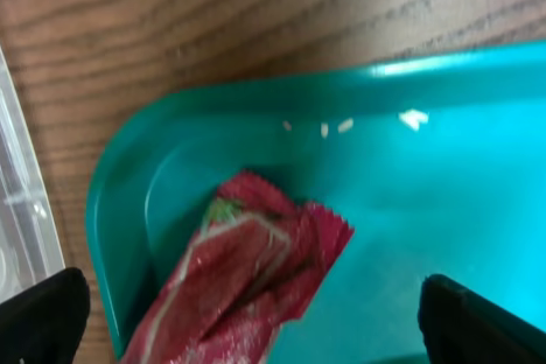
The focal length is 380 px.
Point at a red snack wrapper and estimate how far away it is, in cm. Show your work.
Location: (268, 243)
Edge pixels: (181, 260), (285, 321)
Span in the image = √((285 − 181)² + (321 − 260)²) = 121 px
Real span ≈ 3.6 cm
Depth = focal length × real span ÷ span in the image = 380 × 3.6 ÷ 121 = 11.3 cm
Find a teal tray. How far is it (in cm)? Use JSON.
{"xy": [478, 193], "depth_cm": 11.4}
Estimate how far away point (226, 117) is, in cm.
11.7
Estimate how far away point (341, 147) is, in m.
0.118
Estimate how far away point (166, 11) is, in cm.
12.1
